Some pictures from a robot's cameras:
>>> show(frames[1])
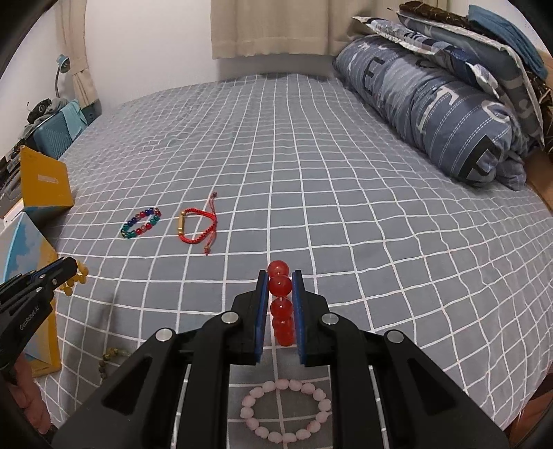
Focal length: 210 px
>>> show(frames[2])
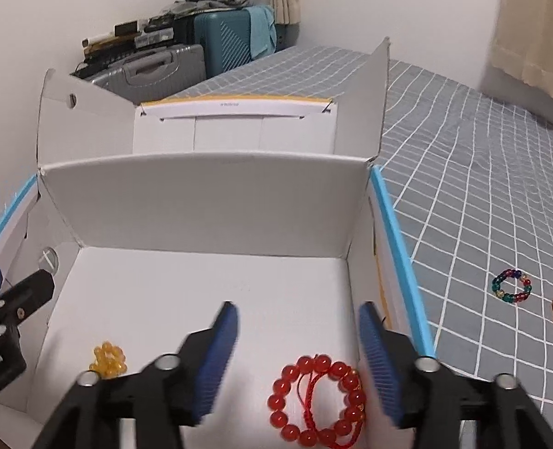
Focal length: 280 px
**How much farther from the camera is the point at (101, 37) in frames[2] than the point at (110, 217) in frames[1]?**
34.4 cm

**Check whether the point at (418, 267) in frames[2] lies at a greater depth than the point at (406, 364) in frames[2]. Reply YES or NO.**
YES

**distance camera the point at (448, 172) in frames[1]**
38.1 cm

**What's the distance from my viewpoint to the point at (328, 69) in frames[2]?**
89.2 cm

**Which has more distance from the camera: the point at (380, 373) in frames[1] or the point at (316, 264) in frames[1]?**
the point at (316, 264) in frames[1]

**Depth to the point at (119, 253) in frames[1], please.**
24.4 cm

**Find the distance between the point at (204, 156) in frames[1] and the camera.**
44.4 cm

